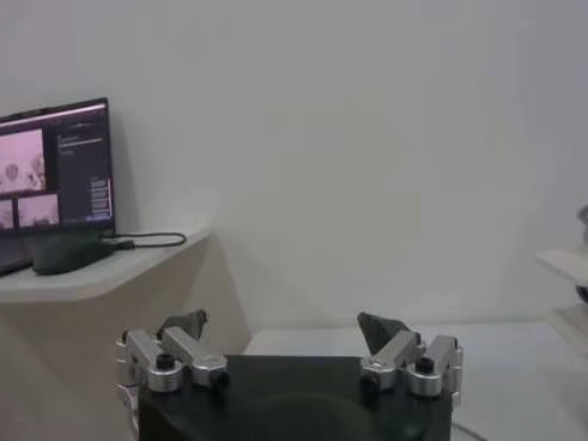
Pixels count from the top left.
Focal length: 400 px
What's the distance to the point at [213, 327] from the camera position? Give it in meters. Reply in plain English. The camera's distance to the point at [213, 327] comes out to 0.742m.
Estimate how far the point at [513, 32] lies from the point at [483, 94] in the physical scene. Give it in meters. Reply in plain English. The point at [513, 32] lies at a distance from the point at [483, 94] of about 0.096m.
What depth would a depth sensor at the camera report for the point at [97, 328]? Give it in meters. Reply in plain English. The point at [97, 328] has a depth from the camera of 0.776m.
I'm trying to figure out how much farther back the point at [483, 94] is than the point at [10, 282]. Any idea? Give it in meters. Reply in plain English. The difference in camera distance, the point at [483, 94] minus the point at [10, 282], is 0.207m.
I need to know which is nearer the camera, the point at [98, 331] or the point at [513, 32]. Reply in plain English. Between the point at [98, 331] and the point at [513, 32], the lens is nearest to the point at [513, 32].
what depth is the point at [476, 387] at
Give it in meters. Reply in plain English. The camera depth at the point at [476, 387] is 0.507m.
